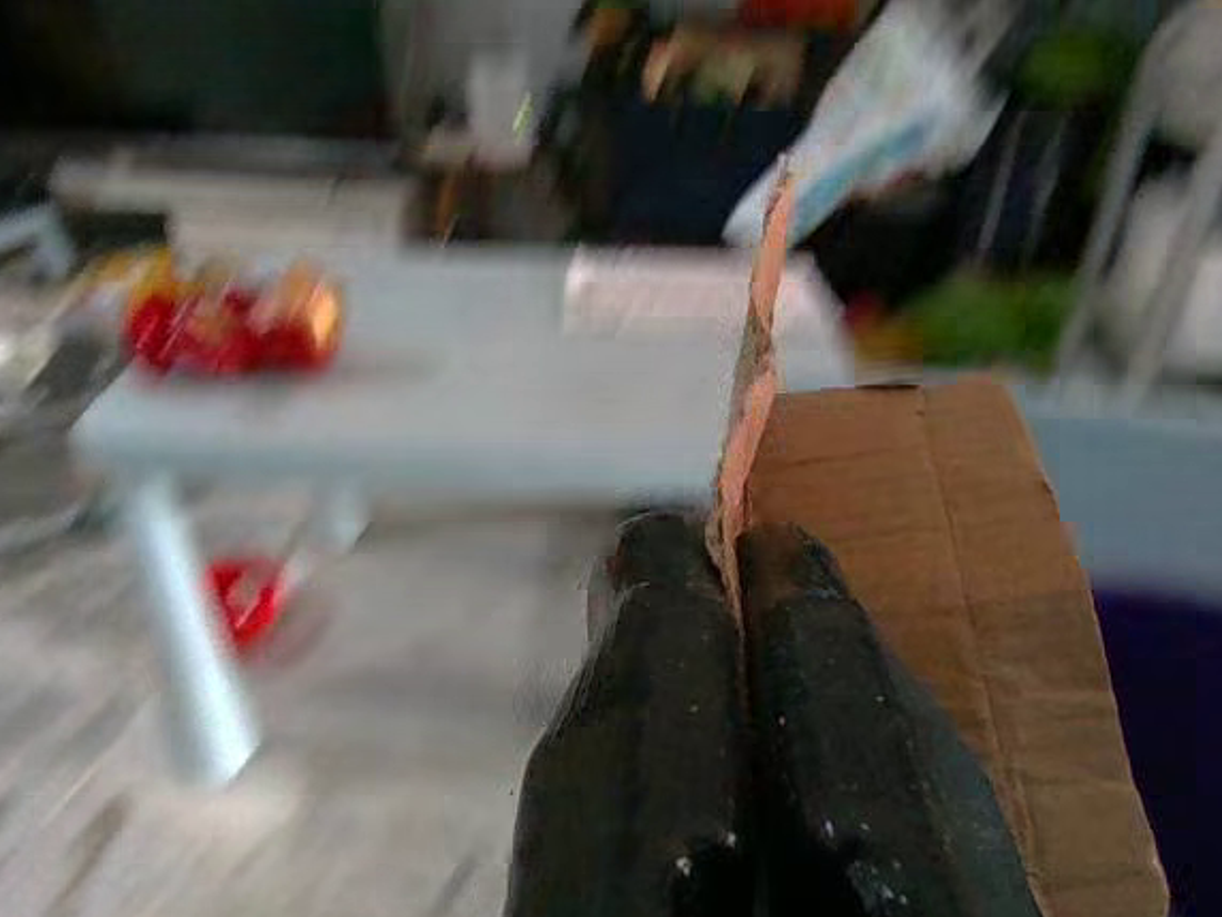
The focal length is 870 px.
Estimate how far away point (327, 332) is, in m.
0.849
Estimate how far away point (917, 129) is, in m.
1.293
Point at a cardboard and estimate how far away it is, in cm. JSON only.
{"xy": [921, 486], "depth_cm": 14.8}
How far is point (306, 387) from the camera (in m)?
0.856
